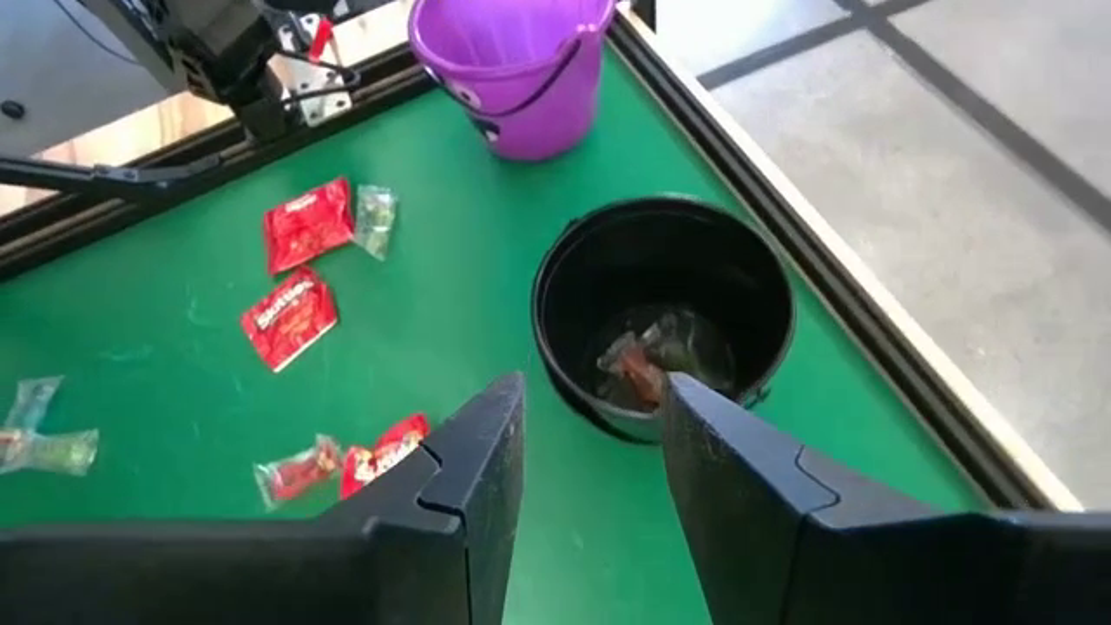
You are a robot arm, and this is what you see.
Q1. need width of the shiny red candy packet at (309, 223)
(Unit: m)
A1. about 0.089m

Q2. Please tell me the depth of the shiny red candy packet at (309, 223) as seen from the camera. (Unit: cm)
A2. about 53.2cm

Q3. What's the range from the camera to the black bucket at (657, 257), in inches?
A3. about 15.5in

